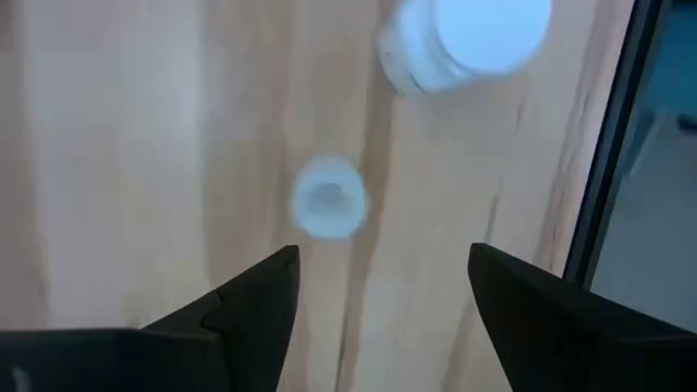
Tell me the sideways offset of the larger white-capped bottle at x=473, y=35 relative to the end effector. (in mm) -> right 28
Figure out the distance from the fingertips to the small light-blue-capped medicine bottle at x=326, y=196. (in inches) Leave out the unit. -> 1.9
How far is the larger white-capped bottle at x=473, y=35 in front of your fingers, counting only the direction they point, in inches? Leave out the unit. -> 1.0
